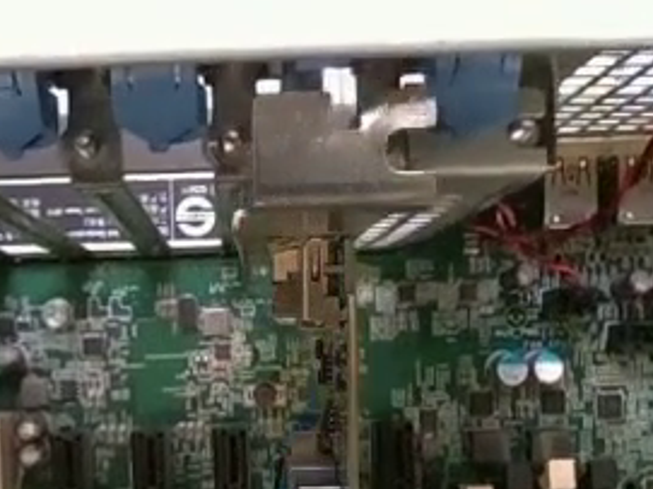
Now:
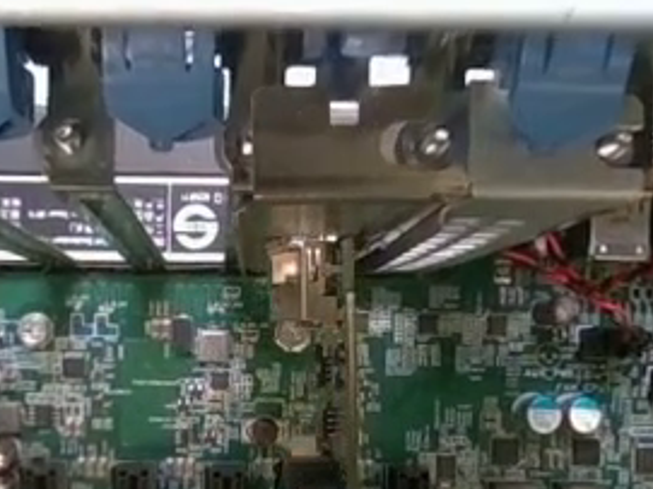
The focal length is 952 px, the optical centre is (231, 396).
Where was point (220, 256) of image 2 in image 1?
[218, 241]
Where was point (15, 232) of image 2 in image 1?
[41, 227]
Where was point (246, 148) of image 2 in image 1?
[228, 146]
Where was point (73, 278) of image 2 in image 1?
[89, 266]
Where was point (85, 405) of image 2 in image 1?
[104, 379]
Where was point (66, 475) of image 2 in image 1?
[90, 442]
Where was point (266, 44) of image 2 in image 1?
[238, 66]
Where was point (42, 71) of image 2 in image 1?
[63, 93]
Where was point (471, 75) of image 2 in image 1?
[405, 80]
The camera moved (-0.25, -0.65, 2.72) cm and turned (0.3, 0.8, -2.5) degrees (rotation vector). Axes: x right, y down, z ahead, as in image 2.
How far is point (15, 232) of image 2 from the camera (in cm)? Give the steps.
Match in image 1: (41, 227)
Lens distortion: small
Without the rotation = (41, 227) rotated by (-0.3, -0.8, 2.5) degrees = (35, 223)
Disparity in x = 35 − 15 = 20 px
Pixels from centre = 35 − 231 = -196 px
Depth = (focal length × move right − pixels from centre × move ahead) / disparity = (952 × (-0.25) − (-196) × 2.72) / 20 = (-238 − (-533.12)) / 20 = 295.12 / 20 = 14.8 cm
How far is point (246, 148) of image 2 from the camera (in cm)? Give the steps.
Match in image 1: (228, 146)
Lens distortion: small
Without the rotation = (228, 146) rotated by (-0.3, -0.8, 2.5) degrees = (226, 151)
Disparity in x = 226 − 246 = -20 px
Pixels from centre = 226 − 231 = -5 px
Depth = (focal length × move right − pixels from centre × move ahead) / disparity = (952 × (-0.25) − (-5) × 2.72) / (-20) = (-238 − (-13.6)) / (-20) = -224.4 / (-20) = 11.2 cm
